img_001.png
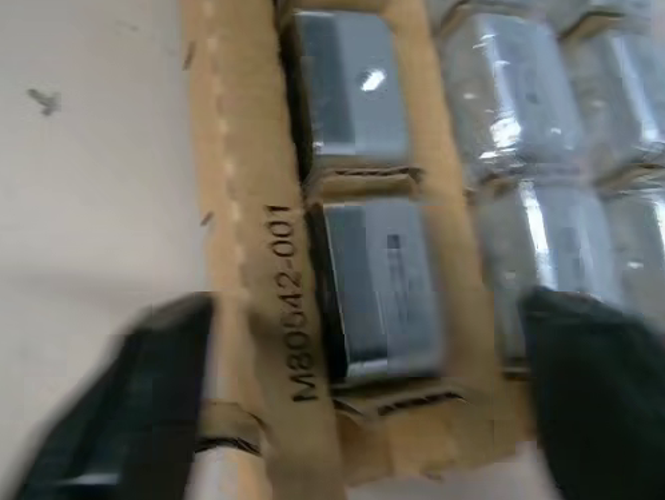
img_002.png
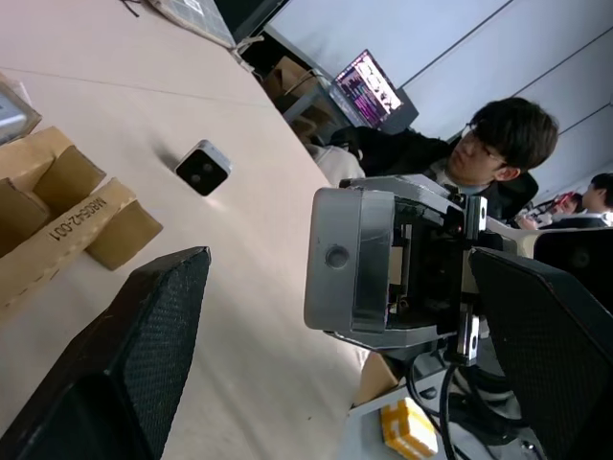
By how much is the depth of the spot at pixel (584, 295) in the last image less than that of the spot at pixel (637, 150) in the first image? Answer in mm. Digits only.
84

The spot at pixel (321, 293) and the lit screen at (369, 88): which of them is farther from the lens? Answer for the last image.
lit screen at (369, 88)

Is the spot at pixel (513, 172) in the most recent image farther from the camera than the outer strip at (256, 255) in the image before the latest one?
Yes.

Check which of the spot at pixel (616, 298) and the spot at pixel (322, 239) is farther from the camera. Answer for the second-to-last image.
spot at pixel (616, 298)

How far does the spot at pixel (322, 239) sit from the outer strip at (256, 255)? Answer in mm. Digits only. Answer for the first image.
15

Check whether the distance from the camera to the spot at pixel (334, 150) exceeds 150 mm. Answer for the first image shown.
No.

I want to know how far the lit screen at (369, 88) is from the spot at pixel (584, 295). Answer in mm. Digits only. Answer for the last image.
1665

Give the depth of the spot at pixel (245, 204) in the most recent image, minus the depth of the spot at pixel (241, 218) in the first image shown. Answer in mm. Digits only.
311

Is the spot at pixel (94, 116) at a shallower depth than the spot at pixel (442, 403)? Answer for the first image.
No.

